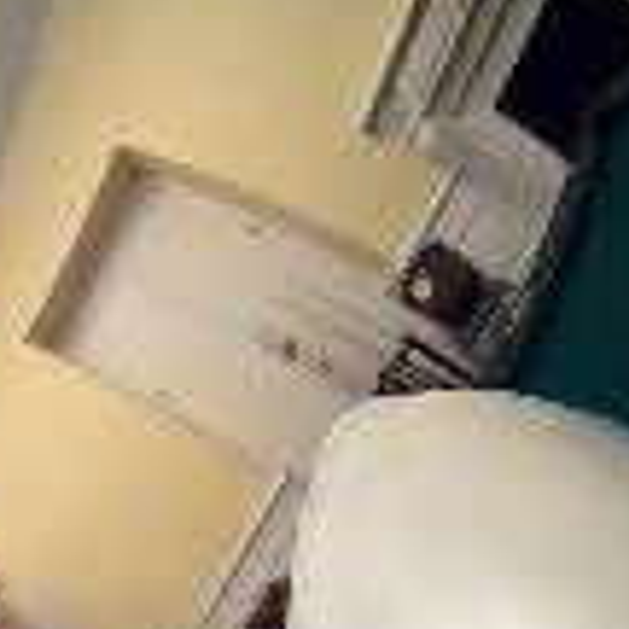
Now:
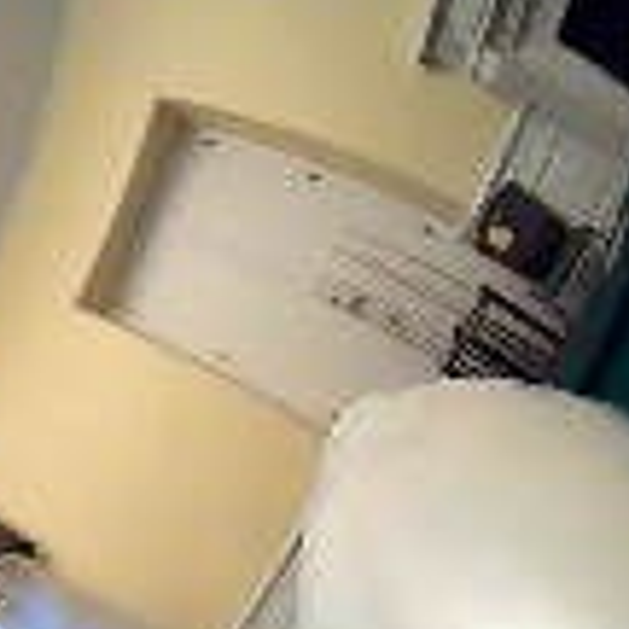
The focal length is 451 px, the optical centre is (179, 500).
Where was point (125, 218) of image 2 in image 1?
[77, 259]
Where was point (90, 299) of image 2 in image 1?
[38, 335]
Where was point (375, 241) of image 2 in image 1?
[309, 292]
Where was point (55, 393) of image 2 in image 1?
[3, 424]
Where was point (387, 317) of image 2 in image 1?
[318, 362]
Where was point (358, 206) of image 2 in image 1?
[294, 259]
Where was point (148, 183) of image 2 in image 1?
[101, 227]
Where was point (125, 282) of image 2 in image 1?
[72, 321]
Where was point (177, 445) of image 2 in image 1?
[122, 477]
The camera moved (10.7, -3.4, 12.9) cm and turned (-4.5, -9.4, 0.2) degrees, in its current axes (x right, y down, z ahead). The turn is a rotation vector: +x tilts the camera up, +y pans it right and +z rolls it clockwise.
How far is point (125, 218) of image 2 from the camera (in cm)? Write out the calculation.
Same point in image 1: (77, 259)
Lens distortion: too large to triangulate
Depth ≈ 257.9 cm
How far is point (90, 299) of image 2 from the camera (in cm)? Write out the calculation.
Same point in image 1: (38, 335)
Lens distortion: too large to triangulate
Depth ≈ 277.5 cm
